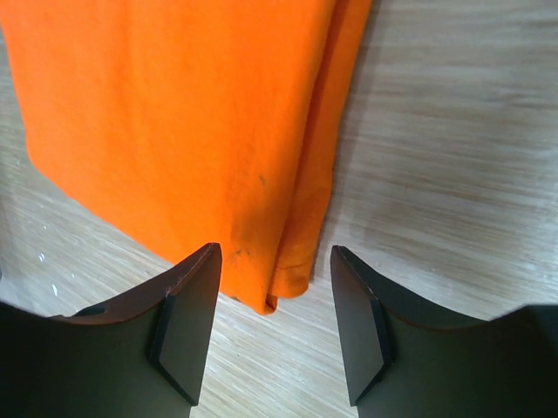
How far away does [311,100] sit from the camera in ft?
0.434

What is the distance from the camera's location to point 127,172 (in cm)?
21.4

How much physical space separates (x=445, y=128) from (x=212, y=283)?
0.341 feet

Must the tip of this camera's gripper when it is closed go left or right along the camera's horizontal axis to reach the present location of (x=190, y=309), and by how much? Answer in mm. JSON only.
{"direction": "left", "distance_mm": 23}

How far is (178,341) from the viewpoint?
87 millimetres

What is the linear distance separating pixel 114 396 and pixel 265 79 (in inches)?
4.60

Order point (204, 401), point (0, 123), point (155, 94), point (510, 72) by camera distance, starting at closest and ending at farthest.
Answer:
1. point (510, 72)
2. point (155, 94)
3. point (204, 401)
4. point (0, 123)

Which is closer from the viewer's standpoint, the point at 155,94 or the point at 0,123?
the point at 155,94

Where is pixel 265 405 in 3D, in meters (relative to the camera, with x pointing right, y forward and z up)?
(-0.011, 0.242, -0.141)

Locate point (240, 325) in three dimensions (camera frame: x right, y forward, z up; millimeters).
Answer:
(-27, 229, -78)

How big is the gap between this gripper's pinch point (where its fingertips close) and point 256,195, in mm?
26

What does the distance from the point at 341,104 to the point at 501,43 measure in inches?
2.16

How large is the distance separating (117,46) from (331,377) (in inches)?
8.70

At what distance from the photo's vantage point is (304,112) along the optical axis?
133 millimetres

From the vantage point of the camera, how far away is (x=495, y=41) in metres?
0.109

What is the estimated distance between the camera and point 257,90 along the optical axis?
0.141 m

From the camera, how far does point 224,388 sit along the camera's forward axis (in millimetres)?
265

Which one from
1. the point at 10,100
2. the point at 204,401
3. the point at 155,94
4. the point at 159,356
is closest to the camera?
the point at 159,356

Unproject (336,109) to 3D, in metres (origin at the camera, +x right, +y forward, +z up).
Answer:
(0.022, 0.134, 0.039)

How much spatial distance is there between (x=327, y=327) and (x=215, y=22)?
0.524 ft

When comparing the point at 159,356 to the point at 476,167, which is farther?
the point at 476,167

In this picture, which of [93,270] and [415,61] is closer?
[415,61]

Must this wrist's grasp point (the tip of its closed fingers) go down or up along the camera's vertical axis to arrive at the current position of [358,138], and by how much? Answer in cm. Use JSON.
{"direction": "up", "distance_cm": 4.8}

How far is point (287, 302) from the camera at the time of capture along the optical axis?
19.8 cm

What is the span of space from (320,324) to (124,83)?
17.3cm

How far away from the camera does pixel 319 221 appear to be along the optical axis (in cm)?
15.8

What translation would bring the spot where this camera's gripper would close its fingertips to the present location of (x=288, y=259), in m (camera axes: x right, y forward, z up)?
(0.007, 0.015, -0.007)
